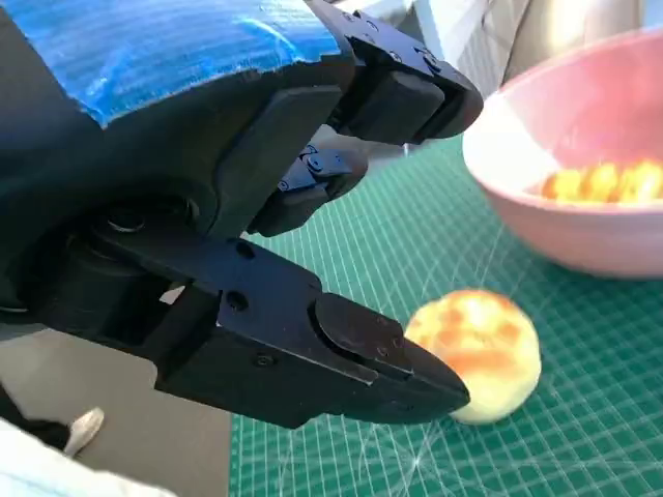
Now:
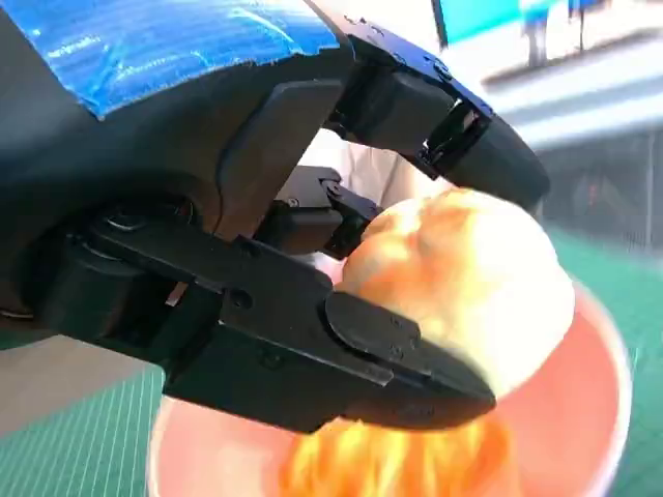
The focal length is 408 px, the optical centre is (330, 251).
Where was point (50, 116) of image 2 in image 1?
moved
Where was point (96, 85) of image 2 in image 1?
moved
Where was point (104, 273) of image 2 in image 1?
on the gripper
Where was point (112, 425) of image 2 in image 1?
[341, 216]
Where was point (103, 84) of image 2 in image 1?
moved
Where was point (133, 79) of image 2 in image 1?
moved
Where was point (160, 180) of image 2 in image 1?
on the gripper
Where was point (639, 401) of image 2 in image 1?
out of view
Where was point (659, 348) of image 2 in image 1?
out of view
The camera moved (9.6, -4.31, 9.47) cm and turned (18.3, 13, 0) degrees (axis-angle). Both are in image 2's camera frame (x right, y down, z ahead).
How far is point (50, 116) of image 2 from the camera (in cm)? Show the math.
Match in image 1: it moved, so can't triangulate
Estimated depth: about 5.9 cm
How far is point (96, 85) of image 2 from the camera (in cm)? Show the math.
Match in image 1: it moved, so can't triangulate
Estimated depth: about 6.1 cm
